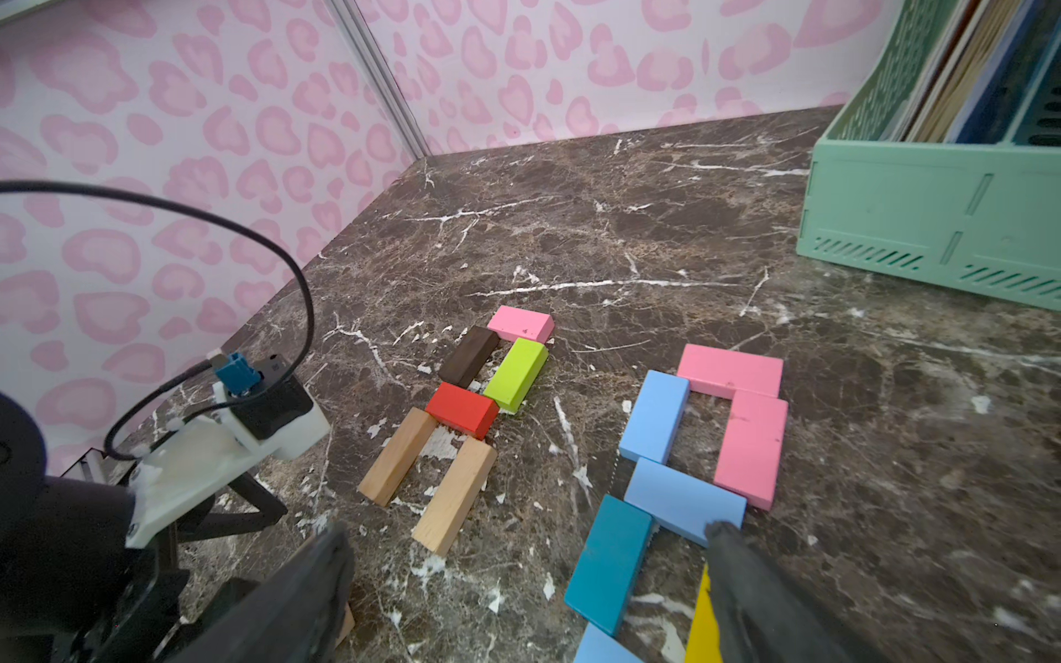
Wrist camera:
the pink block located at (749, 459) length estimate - 6 centimetres
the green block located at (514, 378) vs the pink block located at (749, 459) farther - The green block
